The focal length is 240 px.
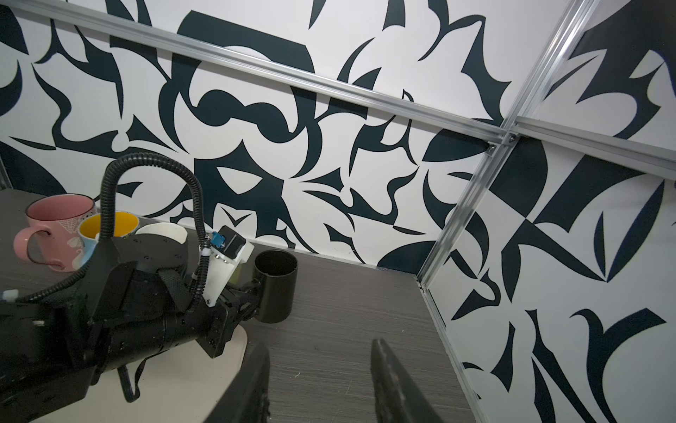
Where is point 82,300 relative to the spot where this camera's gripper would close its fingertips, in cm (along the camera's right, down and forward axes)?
(-20.2, 1.8, 10.5)

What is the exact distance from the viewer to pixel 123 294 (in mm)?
207

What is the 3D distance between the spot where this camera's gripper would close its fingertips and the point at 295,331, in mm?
424

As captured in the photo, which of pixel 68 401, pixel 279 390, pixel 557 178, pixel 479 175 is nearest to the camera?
pixel 68 401

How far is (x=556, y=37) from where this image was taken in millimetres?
464

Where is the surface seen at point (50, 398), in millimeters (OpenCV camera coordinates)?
(-211, 134, 183)

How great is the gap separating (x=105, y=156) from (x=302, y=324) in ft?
2.056

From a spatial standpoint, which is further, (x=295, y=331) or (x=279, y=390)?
(x=295, y=331)

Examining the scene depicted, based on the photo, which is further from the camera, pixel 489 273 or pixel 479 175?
pixel 479 175

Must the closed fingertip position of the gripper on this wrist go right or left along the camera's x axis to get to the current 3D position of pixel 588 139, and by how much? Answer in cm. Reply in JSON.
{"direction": "right", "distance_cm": 42.1}

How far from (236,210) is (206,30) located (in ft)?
1.276

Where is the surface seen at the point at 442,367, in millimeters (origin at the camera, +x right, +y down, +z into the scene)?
(251, 300, 494)

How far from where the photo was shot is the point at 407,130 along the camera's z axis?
566 mm

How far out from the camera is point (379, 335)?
0.517 metres

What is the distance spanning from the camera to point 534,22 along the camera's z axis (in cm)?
46.5

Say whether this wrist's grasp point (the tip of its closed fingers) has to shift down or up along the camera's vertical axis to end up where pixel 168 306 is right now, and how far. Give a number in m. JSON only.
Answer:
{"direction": "down", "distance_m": 0.040}

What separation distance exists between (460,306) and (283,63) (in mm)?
686

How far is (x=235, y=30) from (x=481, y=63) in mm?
513

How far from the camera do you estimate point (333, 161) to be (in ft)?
1.985

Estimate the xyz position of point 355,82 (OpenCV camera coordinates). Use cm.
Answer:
(7.1, -27.0, 51.8)

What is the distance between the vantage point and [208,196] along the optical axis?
0.649 meters

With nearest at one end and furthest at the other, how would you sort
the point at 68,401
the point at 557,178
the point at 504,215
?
the point at 68,401 < the point at 557,178 < the point at 504,215

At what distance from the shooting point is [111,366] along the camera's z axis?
21.8 centimetres

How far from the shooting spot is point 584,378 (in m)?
0.344

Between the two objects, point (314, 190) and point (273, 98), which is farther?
point (314, 190)

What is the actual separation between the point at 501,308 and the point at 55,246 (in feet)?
2.827

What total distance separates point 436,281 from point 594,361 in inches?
15.18
